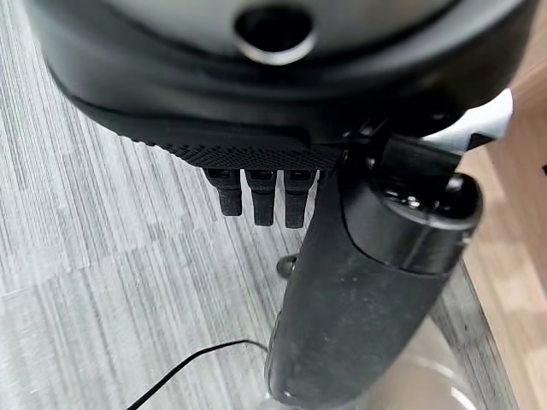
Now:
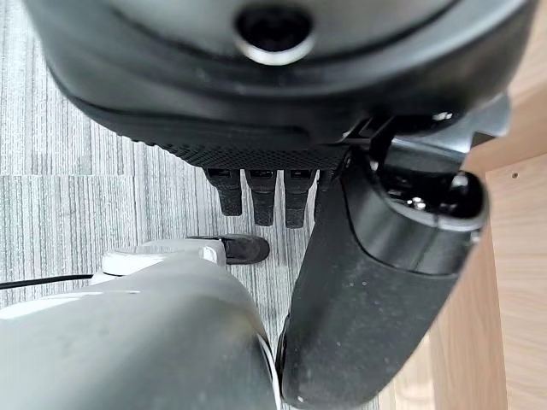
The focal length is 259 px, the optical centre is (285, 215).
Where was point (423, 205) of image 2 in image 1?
on the gripper
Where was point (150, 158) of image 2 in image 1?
hidden
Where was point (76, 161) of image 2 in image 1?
[180, 220]
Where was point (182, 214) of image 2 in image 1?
[273, 240]
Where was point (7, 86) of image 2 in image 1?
[110, 178]
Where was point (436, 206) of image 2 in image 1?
on the gripper
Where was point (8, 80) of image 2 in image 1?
[110, 173]
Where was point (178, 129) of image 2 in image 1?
on the gripper
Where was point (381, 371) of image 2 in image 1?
on the gripper
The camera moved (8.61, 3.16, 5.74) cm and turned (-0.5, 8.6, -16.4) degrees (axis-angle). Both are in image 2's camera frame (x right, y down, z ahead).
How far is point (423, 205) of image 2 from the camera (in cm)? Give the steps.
Same point in image 1: it moves with the camera, so can't triangulate
Estimated depth ~ 6.4 cm
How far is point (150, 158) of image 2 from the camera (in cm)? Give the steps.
Same point in image 1: hidden, so can't triangulate
Estimated depth ~ 56.1 cm
